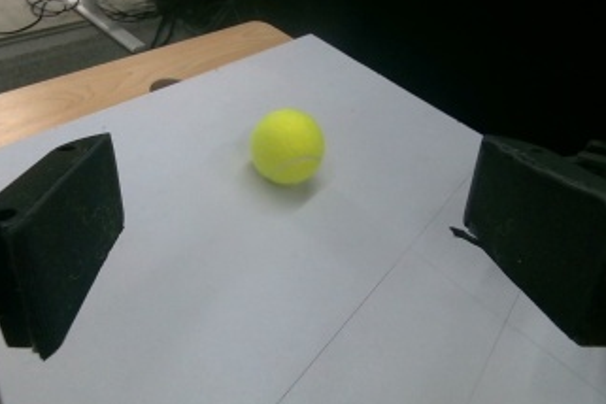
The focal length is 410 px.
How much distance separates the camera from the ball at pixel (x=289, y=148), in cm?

33.9 centimeters

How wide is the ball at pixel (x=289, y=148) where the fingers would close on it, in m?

0.063 meters

